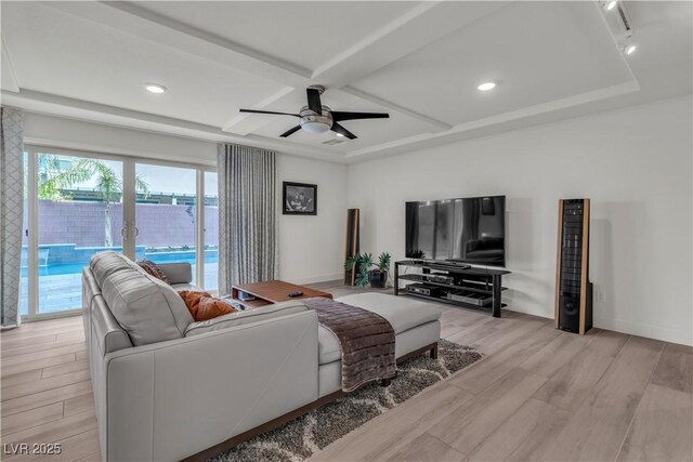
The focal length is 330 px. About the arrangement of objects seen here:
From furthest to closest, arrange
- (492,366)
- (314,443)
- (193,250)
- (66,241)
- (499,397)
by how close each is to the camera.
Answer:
(193,250), (66,241), (492,366), (499,397), (314,443)

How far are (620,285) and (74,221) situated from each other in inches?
246

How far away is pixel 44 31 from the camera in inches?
88.7

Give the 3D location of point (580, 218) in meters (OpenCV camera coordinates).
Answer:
(2.42, -0.13, 3.42)

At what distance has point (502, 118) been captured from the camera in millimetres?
3871

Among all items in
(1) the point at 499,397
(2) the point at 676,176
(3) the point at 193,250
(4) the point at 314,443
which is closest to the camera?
(4) the point at 314,443

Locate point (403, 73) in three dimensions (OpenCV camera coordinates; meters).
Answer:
(0.49, -1.35, 2.83)

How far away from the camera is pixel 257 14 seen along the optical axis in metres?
2.05

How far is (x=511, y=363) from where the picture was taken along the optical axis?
2.69 meters

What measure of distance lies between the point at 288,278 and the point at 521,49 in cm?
465

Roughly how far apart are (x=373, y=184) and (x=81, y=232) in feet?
14.4

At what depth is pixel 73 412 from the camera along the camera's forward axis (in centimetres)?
199

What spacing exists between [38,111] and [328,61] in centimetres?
344

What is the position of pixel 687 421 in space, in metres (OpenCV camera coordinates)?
(1.96, 1.10, 1.90)

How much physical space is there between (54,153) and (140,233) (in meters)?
1.30

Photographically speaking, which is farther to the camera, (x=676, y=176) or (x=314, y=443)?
(x=676, y=176)

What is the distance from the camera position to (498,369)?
2.57 meters

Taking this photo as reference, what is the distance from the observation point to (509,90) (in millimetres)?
3188

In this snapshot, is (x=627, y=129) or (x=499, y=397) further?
(x=627, y=129)

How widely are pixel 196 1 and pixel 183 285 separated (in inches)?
117

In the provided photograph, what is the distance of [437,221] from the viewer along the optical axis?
15.7ft

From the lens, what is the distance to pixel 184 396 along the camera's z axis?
56.1 inches

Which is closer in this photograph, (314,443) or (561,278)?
(314,443)
